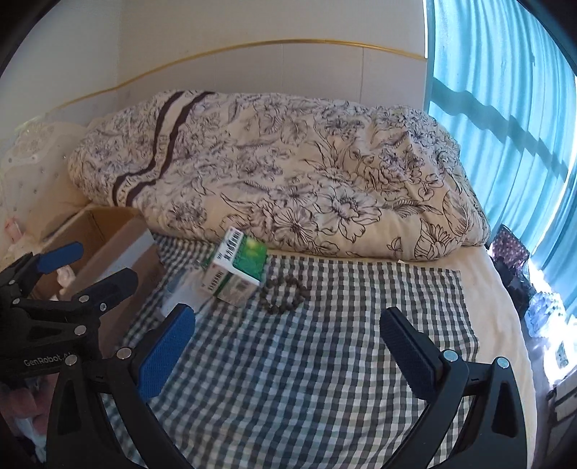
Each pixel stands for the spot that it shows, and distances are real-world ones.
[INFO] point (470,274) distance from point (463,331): 17.1 cm
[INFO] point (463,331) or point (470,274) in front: point (463,331)
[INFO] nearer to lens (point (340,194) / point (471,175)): point (340,194)
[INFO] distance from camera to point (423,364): 6.2 cm
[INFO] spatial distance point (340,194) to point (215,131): 49.7 cm
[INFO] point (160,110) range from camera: 65.4 cm
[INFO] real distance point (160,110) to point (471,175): 166.6 cm
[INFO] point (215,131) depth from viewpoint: 66.2 cm
